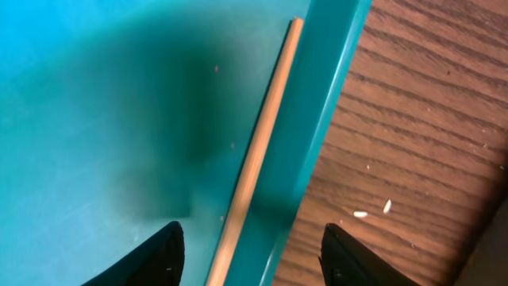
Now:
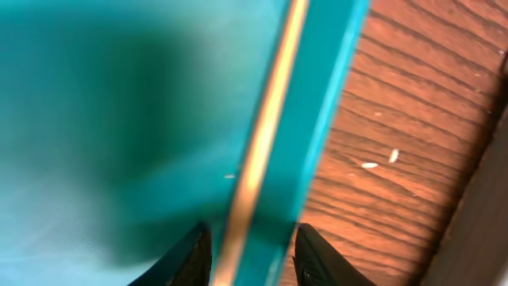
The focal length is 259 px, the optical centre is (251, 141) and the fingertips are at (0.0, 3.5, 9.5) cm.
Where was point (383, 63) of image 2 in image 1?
[374, 121]
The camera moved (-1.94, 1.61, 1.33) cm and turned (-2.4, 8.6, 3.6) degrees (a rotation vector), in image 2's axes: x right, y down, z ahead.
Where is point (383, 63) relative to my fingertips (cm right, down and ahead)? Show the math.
Same point in image 1: (374, 121)
Lens distortion: small
Without the rotation = (374, 121) rotated by (2.4, -8.6, -3.6) degrees = (328, 105)
Parallax in x = 328 - 383 = -55 px
Pixels from centre = 328 - 251 = 77 px
Depth = (focal length × move right - pixels from centre × move ahead) / parallax = (259 × (-1.94) - 77 × 1.33) / (-55) = (-502.46 - 102.41) / (-55) = -604.87 / (-55) = 11.0 cm
Right of the camera = (x - centre x) × depth / focal length = (383 - 251) × 11.0 / 259 = 5.6 cm
Down from the camera = (y - centre y) × depth / focal length = (63 - 141) × 11.0 / 259 = -3.3 cm
Offset = (right, down, depth) - fingertips = (5.6, -3.3, 11.0) - (0.0, 3.5, 9.5) = (5.6, -6.8, 1.5) cm
Between the fingers? no
